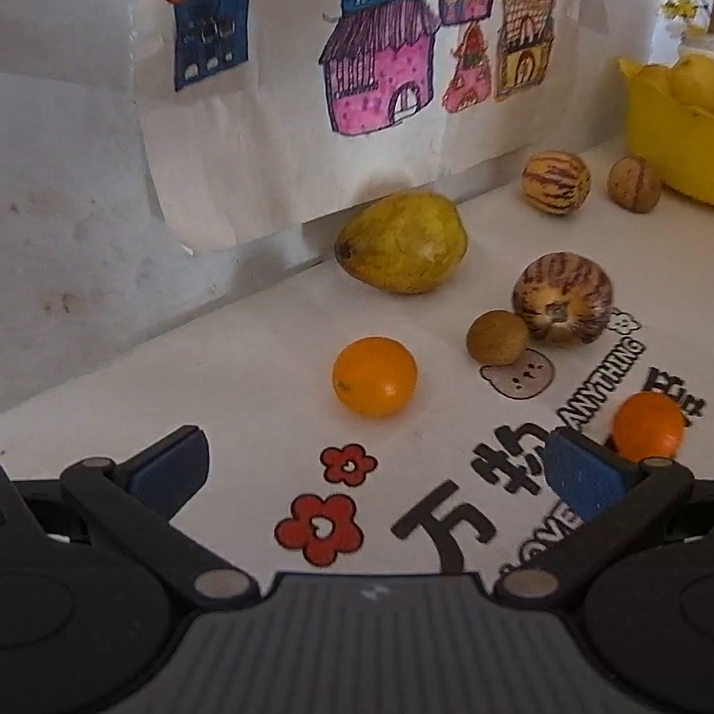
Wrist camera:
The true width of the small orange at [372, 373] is 3.4 centimetres.
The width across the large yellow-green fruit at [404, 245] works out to 7.1 centimetres.
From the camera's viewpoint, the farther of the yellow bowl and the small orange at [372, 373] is the yellow bowl.
